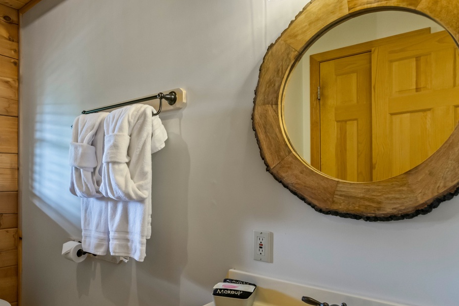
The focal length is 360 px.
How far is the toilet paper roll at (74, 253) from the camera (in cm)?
195.6
